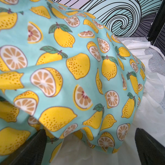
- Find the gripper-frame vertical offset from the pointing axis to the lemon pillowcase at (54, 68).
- 64mm up
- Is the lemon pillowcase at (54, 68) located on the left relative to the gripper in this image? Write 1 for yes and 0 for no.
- 1
